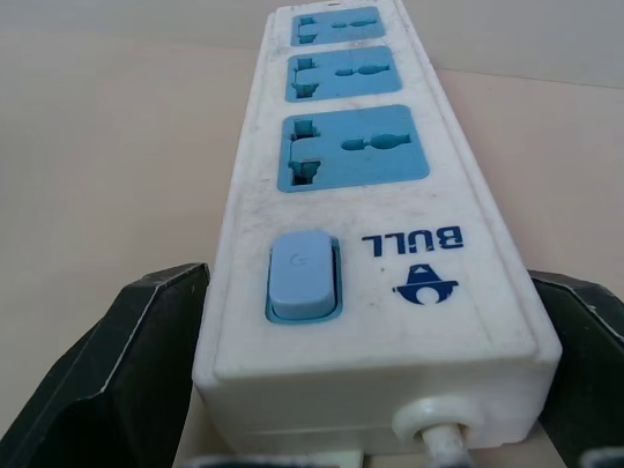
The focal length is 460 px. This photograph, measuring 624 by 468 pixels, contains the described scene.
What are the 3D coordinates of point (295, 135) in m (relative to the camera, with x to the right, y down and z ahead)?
(-0.004, -0.024, 0.112)

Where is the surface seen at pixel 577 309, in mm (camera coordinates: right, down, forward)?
(41, 12, 70)

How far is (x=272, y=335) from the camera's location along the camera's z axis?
0.070 metres

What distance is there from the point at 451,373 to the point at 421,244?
2.3cm

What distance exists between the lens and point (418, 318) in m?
0.070

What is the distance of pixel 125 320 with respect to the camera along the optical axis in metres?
0.069

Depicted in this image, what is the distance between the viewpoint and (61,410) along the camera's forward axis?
0.184 ft

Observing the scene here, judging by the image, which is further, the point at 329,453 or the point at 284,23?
the point at 284,23

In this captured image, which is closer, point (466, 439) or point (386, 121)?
point (466, 439)

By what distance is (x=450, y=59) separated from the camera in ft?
0.642

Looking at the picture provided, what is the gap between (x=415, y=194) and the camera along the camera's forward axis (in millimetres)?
90

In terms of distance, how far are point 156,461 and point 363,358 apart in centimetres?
3.6

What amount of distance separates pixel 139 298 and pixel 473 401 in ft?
0.183

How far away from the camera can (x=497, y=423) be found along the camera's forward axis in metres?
0.075

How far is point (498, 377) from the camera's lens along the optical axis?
0.066m

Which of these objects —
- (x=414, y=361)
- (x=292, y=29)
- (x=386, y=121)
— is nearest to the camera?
(x=414, y=361)

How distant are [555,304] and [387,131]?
0.054 m

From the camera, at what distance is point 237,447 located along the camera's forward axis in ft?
0.258

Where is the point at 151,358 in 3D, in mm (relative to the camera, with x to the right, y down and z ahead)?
(-24, 19, 69)

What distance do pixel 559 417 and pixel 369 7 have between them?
0.152 meters

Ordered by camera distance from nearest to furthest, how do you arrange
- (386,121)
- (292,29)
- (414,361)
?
(414,361) → (386,121) → (292,29)

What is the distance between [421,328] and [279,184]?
0.045m
